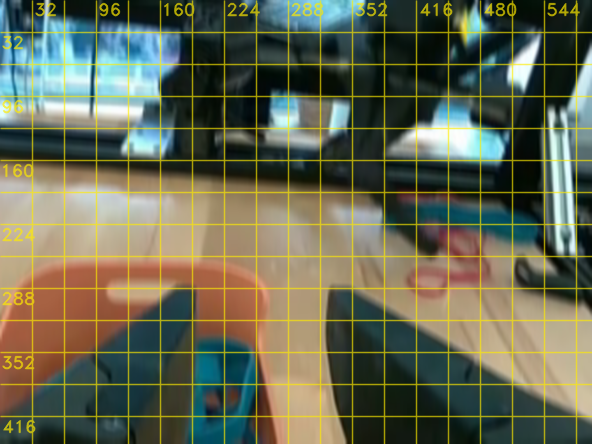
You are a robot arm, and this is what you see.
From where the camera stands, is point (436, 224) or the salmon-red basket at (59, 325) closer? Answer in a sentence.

Point (436, 224) and the salmon-red basket at (59, 325) differ in depth, and the closer of them is the salmon-red basket at (59, 325).

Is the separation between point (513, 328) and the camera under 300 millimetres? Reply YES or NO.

NO

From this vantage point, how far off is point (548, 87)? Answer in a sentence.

From the lens, point (548, 87) is about 620 millimetres away.

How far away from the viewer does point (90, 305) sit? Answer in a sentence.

Point (90, 305) appears at a camera distance of 335 millimetres.

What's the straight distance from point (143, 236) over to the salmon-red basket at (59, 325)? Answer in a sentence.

The distance from point (143, 236) to the salmon-red basket at (59, 325) is 193 millimetres.

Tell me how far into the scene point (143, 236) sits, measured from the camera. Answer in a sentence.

The estimated depth of point (143, 236) from the camera is 510 millimetres.

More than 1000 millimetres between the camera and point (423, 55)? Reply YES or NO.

NO

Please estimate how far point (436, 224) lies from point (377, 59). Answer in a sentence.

distance from point (436, 224) to point (377, 59) is roughly 220 millimetres

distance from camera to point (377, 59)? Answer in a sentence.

From the look of it, point (377, 59) is 445 millimetres from the camera.

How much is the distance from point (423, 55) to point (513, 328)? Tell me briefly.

Straight-line distance, point (423, 55) to point (513, 328): 221 millimetres.

